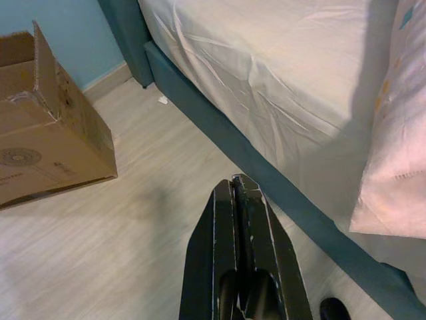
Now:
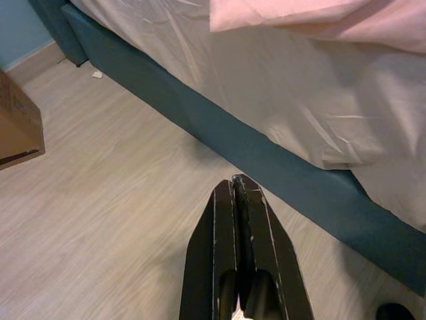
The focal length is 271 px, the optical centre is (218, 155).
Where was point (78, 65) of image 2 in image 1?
[144, 87]
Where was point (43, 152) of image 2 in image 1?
[116, 176]
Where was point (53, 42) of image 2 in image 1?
[125, 64]
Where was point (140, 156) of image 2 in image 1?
[203, 193]
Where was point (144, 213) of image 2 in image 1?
hidden
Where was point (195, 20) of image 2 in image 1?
[298, 134]
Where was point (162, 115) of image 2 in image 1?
[223, 153]
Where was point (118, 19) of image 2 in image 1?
[212, 90]
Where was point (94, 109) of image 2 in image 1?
[161, 137]
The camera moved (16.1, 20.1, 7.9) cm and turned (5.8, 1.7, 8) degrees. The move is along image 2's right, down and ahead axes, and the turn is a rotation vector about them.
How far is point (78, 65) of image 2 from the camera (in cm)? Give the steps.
Same point in image 1: (144, 87)
Lens distortion: small
Corrected for the turn = (144, 87) rotated by (-5.8, -1.7, -8) degrees = (130, 126)
Shift in y = 126 − 65 = 61 px
Pixels from centre = 126 − 155 = -29 px
Depth = (focal length × move down − pixels from centre × move ahead) / shift = (271 × 20.1 − (-29) × 7.9) / 61 = (5447.1 − (-229.1)) / 61 = 5676.2 / 61 = 93.1 cm
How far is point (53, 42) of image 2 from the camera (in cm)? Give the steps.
Same point in image 1: (125, 64)
Lens distortion: small
Corrected for the turn = (125, 64) rotated by (-5.8, -1.7, -8) degrees = (109, 107)
Shift in y = 107 − 42 = 65 px
Pixels from centre = 107 − 155 = -48 px
Depth = (focal length × move down − pixels from centre × move ahead) / shift = (271 × 20.1 − (-48) × 7.9) / 65 = (5447.1 − (-379.2)) / 65 = 5826.3 / 65 = 89.6 cm
